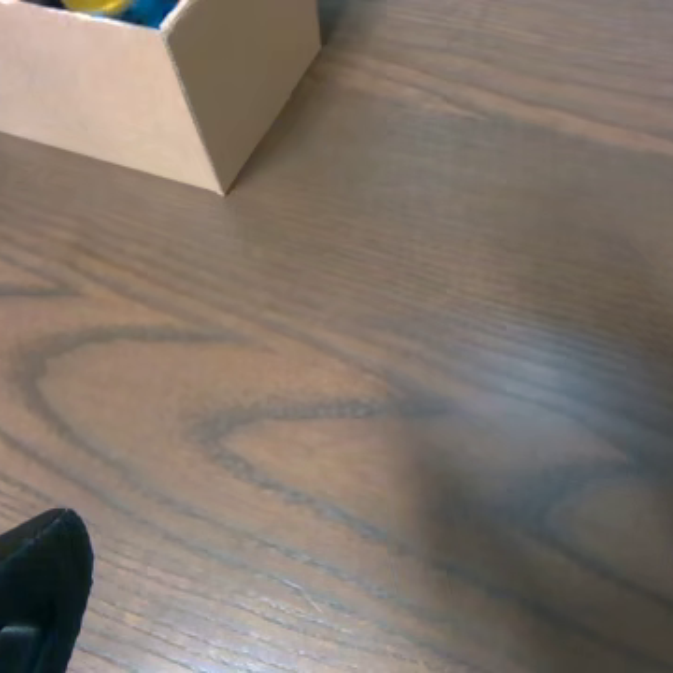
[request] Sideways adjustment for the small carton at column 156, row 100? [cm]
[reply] Around 10.7 centimetres to the left.
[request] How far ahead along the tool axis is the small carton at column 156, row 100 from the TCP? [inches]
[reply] Estimated 9.0 inches.
